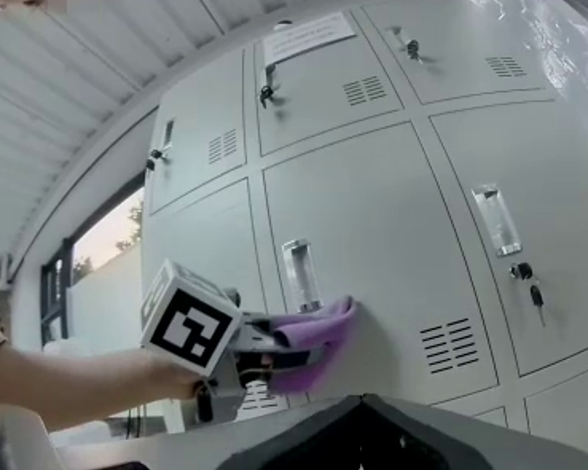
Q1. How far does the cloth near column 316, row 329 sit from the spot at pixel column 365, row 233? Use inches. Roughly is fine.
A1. roughly 6in

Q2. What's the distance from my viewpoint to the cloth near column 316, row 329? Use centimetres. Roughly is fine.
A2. It's roughly 25cm from the lens.

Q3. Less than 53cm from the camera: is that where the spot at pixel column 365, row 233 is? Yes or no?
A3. Yes

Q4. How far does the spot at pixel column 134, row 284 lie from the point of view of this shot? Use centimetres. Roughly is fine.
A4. Looks like 160cm.

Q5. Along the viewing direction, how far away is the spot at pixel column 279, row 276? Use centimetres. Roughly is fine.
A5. Its depth is about 36cm.

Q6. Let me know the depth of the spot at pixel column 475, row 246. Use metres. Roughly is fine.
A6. Estimated at 0.26m.

